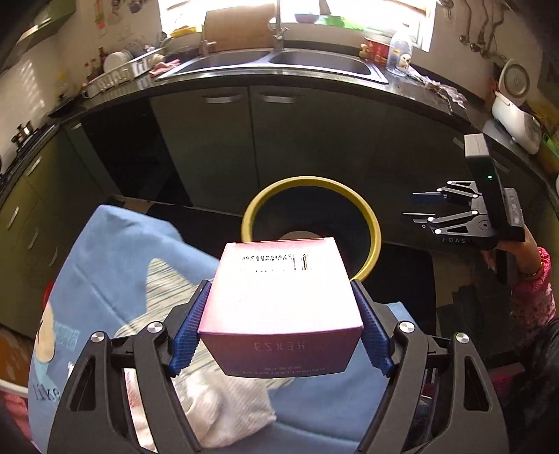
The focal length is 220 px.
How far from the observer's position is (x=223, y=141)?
711 millimetres

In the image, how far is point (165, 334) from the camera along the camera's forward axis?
0.212 feet

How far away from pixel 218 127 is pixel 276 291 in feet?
2.323

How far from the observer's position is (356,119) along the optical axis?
0.533m

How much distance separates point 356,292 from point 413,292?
3.599 feet

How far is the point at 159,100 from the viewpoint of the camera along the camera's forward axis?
0.577 m

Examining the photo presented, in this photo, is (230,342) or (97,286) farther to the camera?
(97,286)

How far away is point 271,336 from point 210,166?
0.860 metres

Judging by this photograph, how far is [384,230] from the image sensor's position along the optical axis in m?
0.930

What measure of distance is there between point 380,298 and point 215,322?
1027 mm

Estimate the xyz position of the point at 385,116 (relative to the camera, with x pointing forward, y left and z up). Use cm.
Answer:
(49.2, -30.8, 32.4)

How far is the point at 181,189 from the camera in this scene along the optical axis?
101.8cm

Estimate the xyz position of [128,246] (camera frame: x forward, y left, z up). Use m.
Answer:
(0.273, 0.229, -0.025)

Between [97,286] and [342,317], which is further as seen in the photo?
[97,286]

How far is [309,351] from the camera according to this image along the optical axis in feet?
0.275

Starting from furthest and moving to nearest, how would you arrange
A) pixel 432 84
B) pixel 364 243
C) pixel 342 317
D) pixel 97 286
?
pixel 432 84
pixel 364 243
pixel 97 286
pixel 342 317

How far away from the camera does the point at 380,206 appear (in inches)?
31.73
